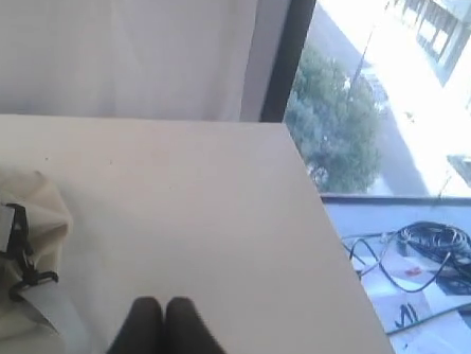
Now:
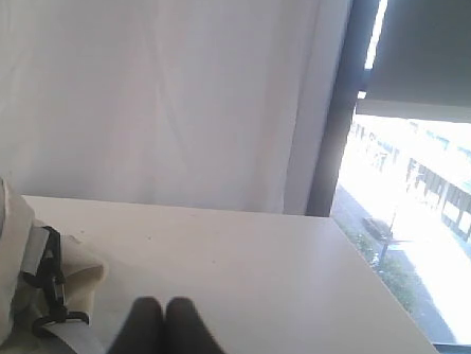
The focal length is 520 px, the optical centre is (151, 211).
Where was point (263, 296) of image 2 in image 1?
[214, 223]
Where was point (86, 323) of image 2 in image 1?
[55, 282]
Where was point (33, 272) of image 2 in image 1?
[4, 249]
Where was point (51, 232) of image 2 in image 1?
[16, 209]
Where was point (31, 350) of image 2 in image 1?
[10, 310]
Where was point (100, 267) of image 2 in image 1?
[64, 226]
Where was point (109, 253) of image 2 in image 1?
[73, 183]
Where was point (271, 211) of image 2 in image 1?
[228, 118]
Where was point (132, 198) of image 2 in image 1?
[92, 108]
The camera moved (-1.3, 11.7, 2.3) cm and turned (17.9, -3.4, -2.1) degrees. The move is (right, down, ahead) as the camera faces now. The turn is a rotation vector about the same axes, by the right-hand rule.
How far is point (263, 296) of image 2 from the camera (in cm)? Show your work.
In image 1: (214, 223)
Lens distortion: small
With the camera's turn undone = (214, 223) rotated by (-17.9, 3.4, 2.1) degrees = (247, 396)
Disparity in y = 396 - 296 = 100 px
Pixels from centre = 396 - 211 = 185 px
Depth = (focal length · move down - pixels from centre · move ahead) / disparity = (520 · 11.7 - 185 · 2.3) / 100 = (6084 - 425.5) / 100 = 5658.5 / 100 = 56.6 cm
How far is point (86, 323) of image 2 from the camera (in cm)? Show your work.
In image 1: (55, 282)
Lens distortion: small
With the camera's turn undone = (55, 282) rotated by (-17.9, 3.4, 2.1) degrees = (73, 456)
Disparity in y = 456 - 323 = 133 px
Pixels from centre = 456 - 211 = 245 px
Depth = (focal length · move down - pixels from centre · move ahead) / disparity = (520 · 11.7 - 245 · 2.3) / 133 = (6084 - 563.5) / 133 = 5520.5 / 133 = 41.5 cm
